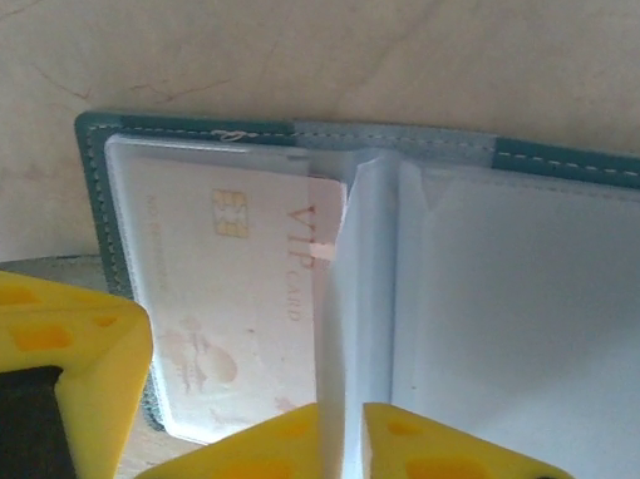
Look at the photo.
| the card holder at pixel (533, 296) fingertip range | 4.8 cm |
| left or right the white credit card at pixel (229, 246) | left |
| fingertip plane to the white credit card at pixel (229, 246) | 3.6 cm |
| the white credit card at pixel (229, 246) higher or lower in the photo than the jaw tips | higher |
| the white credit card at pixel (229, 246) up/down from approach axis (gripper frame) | up 2.0 cm |
